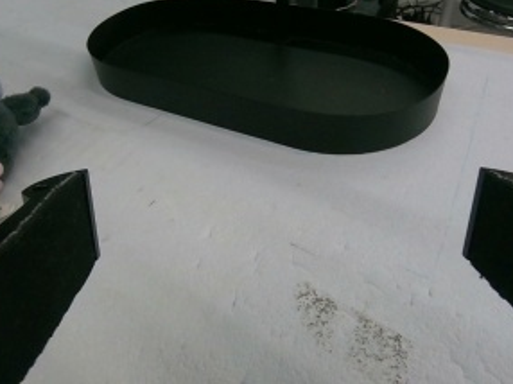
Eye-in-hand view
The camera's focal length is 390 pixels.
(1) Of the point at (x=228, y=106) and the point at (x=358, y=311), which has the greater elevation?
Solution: It's the point at (x=228, y=106).
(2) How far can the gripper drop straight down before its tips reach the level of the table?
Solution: The tips are 0.081 m up.
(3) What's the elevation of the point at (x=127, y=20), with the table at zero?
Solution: Its height is 0.023 m.
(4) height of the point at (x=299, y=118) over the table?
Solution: It's 0.024 m up.
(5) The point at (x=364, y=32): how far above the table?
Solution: Its height is 0.019 m.
